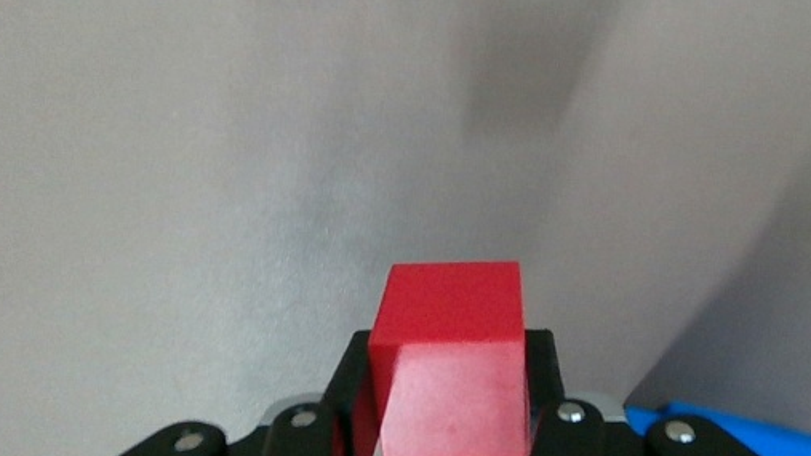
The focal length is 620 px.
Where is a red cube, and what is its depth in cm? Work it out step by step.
Pixel: (448, 333)
Edges: (371, 364), (523, 361)
Apparent size = √((523 − 371)² + (364 − 361)²) = 152 px
True size ≈ 3.5 cm
Distance from the camera = focal length × true size / apparent size = 620 × 3.5 / 152 = 14.3 cm
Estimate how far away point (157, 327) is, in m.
0.256
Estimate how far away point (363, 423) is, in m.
0.134
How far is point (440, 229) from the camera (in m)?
0.251
